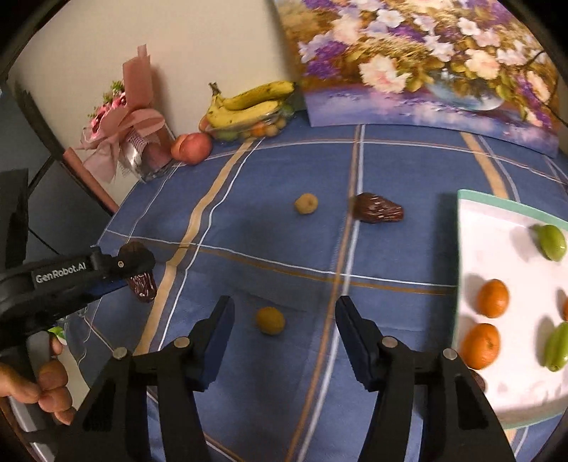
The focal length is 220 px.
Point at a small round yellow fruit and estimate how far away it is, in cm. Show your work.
Position in the image: (269, 320)
Edges: (255, 321), (285, 321)
Apparent span = 285 - 255 = 30 px
Physical span ~ 2.7 cm
Depth = focal length * physical span / apparent span = 220 * 2.7 / 30 = 19.8 cm
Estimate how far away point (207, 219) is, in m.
0.31
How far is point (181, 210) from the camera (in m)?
0.35
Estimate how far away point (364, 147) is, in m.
0.29
